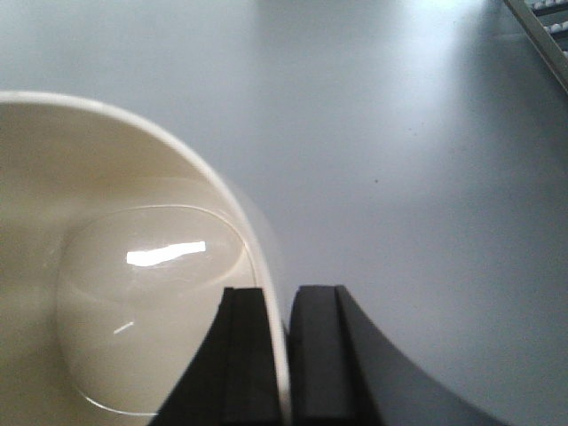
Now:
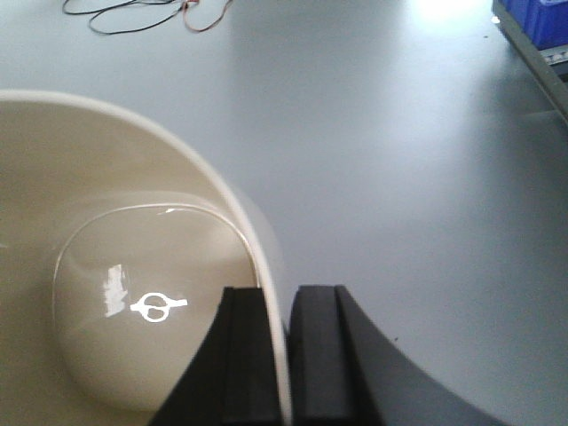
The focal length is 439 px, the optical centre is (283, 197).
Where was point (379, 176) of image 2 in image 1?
[379, 169]
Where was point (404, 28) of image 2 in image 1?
[405, 23]
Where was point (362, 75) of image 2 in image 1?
[363, 69]
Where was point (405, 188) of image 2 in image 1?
[405, 181]
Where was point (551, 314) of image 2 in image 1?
[554, 308]
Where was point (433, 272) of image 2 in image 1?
[433, 266]
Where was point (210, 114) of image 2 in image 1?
[209, 108]
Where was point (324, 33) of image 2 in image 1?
[325, 27]
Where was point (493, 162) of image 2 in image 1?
[495, 155]
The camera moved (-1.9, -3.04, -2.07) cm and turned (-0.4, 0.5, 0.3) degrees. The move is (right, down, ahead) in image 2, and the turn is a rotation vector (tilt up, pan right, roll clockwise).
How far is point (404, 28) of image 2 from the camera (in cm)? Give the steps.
Match in image 1: (405, 23)
Lens distortion: small
Corrected for the turn = (405, 23) rotated by (0.4, -0.5, -0.3) degrees = (400, 19)
Disparity in y = 19 - 28 = -9 px, too small to triangulate
Estimated depth ≈ 189.5 cm
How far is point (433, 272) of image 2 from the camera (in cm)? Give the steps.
Match in image 1: (433, 266)
Lens distortion: small
Corrected for the turn = (433, 266) rotated by (0.4, -0.5, -0.3) degrees = (429, 262)
Disparity in y = 262 - 272 = -10 px
Pixels from centre = 262 - 197 = 65 px
Depth = (focal length × move down - pixels from centre × move ahead) / disparity = (439 × (-3.04) - 65 × (-2.07)) / (-10) = (-1334.56 - (-134.55)) / (-10) = -1200.01 / (-10) = 120.0 cm
